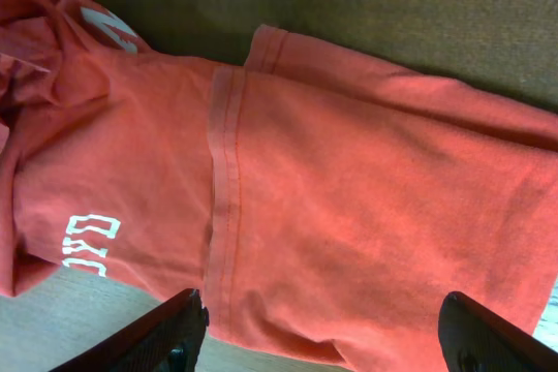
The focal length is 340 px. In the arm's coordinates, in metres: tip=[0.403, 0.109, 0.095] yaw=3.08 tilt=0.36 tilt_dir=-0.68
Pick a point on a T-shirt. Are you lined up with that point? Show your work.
T-shirt: at (316, 184)
Where the gripper would land: (372, 215)
Error right in the picture ≈ -0.031 m
Error up in the picture ≈ 0.015 m
Picture right, in the arm's axes = (cos(yaw), sin(yaw)) = (cos(3.08), sin(3.08)) = (-0.998, 0.062)
Picture up, in the arm's axes = (-sin(yaw), cos(yaw)) = (-0.062, -0.998)
Move = error right × picture right + error up × picture up = -0.031 × (-0.998, 0.062) + 0.015 × (-0.062, -0.998) = (0.030, -0.017) m
Target = tip + move = (0.403, 0.109) + (0.030, -0.017) = (0.433, 0.092) m
Distance to move = √(0.030² + (-0.017)²) = 0.034 m
Lined up (within 0.02 m)? 0.034 ≥ 0.02, so no
